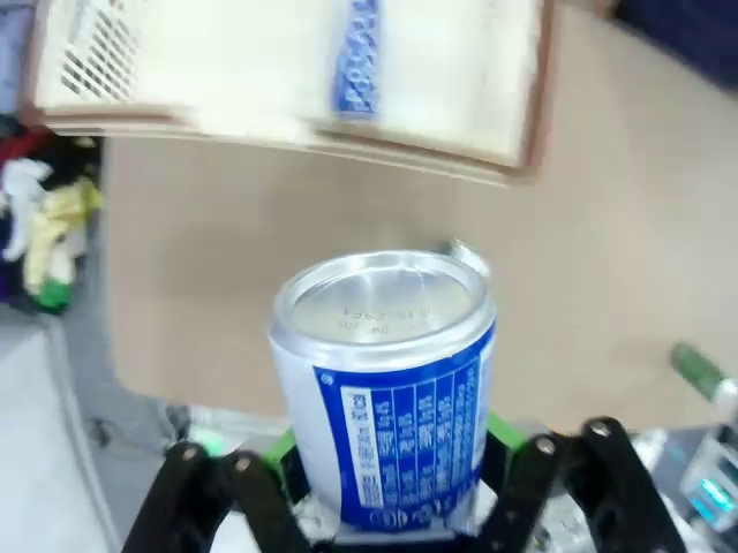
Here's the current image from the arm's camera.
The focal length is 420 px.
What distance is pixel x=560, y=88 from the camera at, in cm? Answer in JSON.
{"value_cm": 43.1}
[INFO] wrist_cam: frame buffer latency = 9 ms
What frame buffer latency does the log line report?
9 ms
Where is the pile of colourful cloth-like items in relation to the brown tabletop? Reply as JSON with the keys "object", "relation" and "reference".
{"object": "pile of colourful cloth-like items", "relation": "next to", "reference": "brown tabletop"}
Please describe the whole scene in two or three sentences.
A black gripper with green parts holds a blue and white can with its silver end facing the camera, above a plain brown surface. A cream-coloured item with a brown edge lies at the top, and a small green and white object is at the right. A colourful pile of what looks like cloth is at the left, and the background is blurry.
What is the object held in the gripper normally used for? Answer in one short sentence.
It is normally used to hold a drink.
